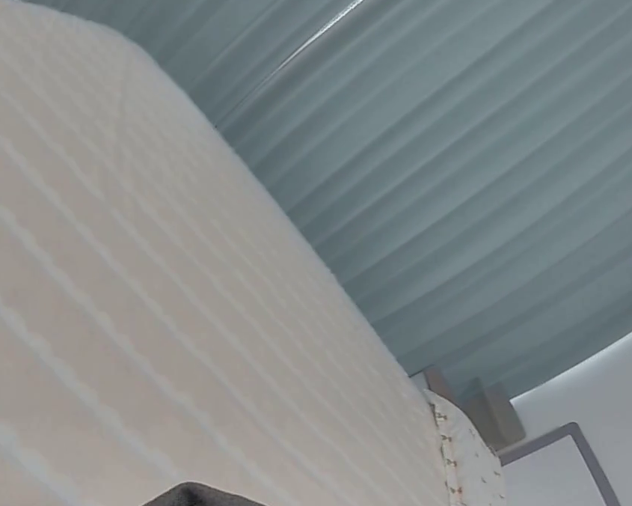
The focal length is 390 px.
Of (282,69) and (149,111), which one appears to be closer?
(149,111)

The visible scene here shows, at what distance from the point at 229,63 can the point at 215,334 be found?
3.924 ft

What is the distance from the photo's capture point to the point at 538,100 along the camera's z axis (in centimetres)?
132.3

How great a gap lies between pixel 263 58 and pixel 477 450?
1.512m

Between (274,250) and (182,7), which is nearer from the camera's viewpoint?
(274,250)

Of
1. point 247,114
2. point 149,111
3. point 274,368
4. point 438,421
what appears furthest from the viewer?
point 247,114

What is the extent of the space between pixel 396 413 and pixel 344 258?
0.710 metres

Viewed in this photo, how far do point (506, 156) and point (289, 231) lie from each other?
87.4 cm

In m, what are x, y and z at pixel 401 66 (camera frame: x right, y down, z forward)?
(0.311, -0.641, 1.329)

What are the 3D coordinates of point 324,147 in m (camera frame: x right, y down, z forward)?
(0.039, -0.384, 1.429)

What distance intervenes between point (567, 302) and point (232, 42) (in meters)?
1.647

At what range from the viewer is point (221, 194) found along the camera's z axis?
82.6 cm

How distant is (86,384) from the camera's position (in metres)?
0.269

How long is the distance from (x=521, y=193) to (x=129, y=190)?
138.2 centimetres

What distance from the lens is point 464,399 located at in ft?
5.691

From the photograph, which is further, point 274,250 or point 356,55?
point 356,55

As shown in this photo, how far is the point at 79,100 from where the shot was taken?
0.552m

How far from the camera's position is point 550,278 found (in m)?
1.518

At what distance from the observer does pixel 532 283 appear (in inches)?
60.27

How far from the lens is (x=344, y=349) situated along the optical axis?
895 mm

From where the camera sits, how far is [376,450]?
715mm

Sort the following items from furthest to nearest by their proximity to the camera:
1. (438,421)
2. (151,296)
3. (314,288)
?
(438,421)
(314,288)
(151,296)

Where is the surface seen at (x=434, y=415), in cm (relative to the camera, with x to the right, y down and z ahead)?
(42.8, 53.9, 127.1)
